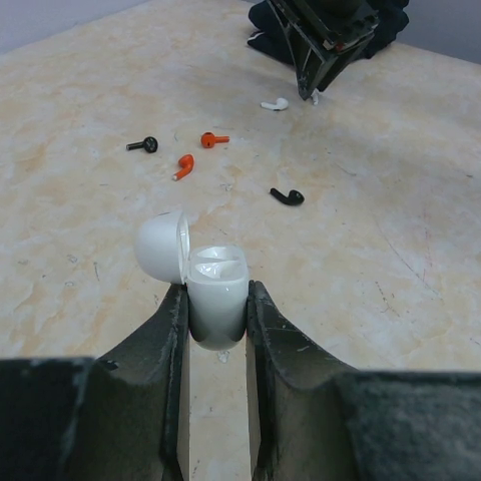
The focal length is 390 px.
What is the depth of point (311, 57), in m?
0.431
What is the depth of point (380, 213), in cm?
35.3
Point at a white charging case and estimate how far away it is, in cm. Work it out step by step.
Pixel: (215, 275)
Edge pixels: (159, 215), (244, 329)
Span in pixels = sqrt((244 - 159)^2 + (329 - 215)^2) = 142 px
True span: about 4.7 cm
Distance = focal length * true span / span in pixels = 390 * 4.7 / 142 = 12.9 cm
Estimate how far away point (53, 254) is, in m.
0.316
